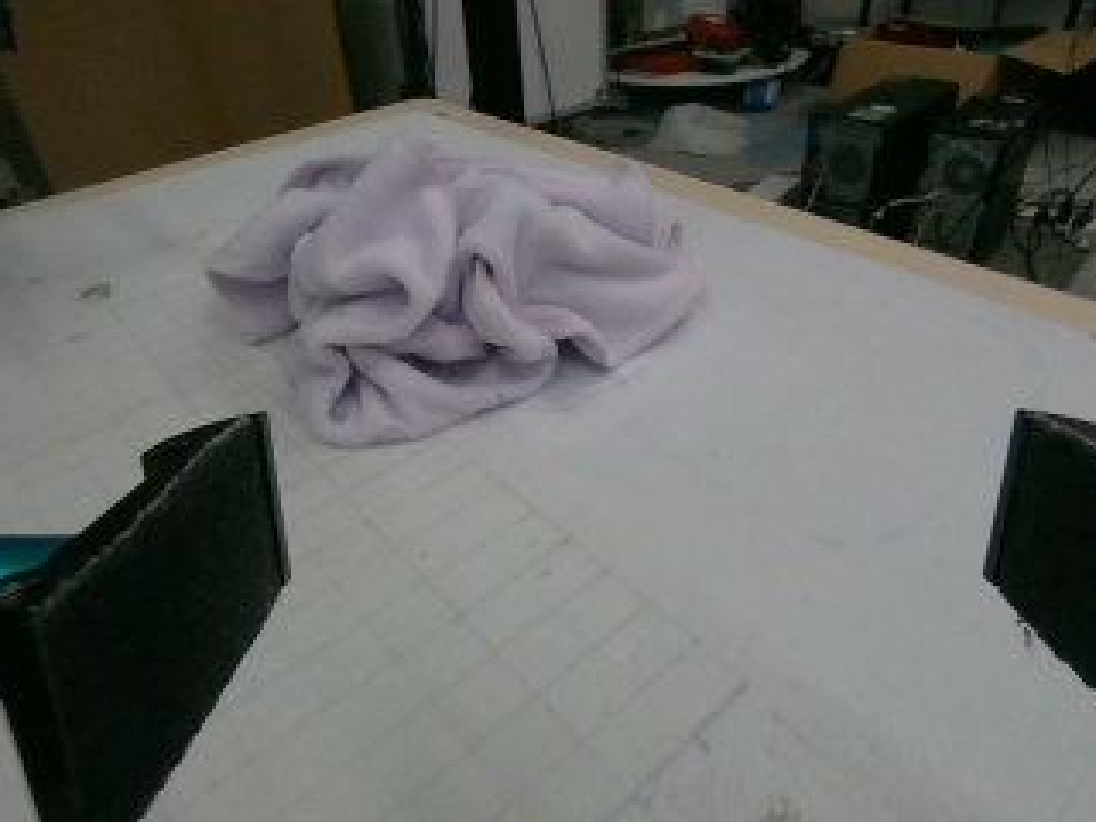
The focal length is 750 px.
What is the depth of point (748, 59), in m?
2.932
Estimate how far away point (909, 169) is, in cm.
169.6
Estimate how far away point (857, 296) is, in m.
0.388
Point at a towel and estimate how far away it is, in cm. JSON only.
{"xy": [446, 272], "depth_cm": 30.7}
